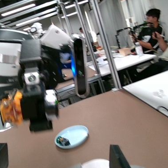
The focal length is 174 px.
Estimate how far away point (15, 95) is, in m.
0.265
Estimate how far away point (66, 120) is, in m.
1.168
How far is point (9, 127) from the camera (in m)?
1.373
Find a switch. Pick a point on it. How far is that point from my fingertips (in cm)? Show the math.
Where the fingertips would meet: at (60, 148), depth ≈ 16.4 cm
Switch: at (12, 108), depth ≈ 25.8 cm
Ahead = object depth − fingertip depth = 25.8 − 16.4 = 9.4 cm
Right of the fingertips ≈ -7.7 cm
Down from the fingertips ≈ -2.6 cm
Straight-line distance = √(ahead² + right² + down²) = √(9.4² + (-7.7)² + (-2.6)²) = 12.4 cm
